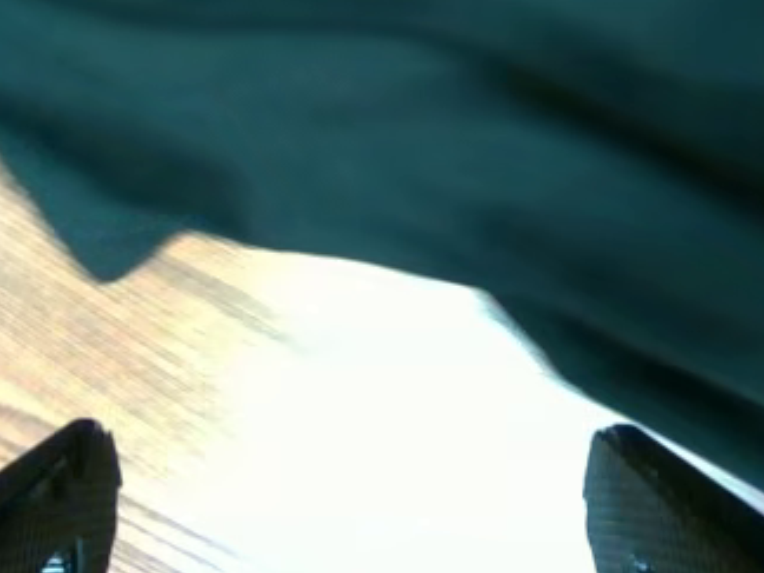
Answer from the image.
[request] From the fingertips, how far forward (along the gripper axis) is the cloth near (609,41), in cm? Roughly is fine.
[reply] 11 cm
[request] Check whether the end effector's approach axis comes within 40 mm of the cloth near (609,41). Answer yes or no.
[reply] no
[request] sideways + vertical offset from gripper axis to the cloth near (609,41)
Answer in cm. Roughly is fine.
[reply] right by 6 cm, up by 3 cm
